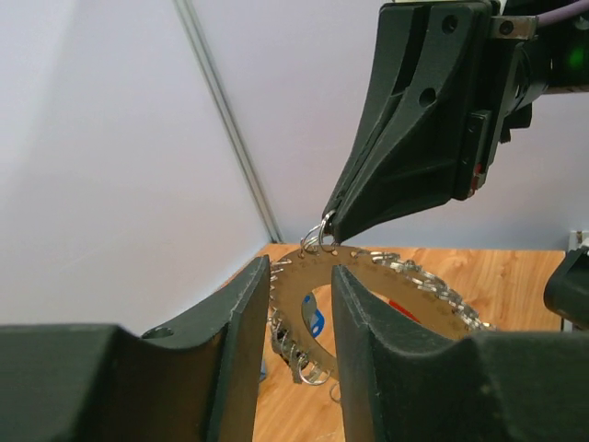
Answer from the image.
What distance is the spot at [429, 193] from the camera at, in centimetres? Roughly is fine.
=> 21 centimetres
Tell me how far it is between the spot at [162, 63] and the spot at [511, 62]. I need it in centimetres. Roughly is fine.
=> 83 centimetres
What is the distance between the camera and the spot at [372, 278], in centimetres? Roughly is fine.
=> 18 centimetres
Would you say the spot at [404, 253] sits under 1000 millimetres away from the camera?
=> yep
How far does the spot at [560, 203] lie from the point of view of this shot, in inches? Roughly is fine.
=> 25 inches
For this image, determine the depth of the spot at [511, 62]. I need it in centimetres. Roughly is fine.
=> 17 centimetres
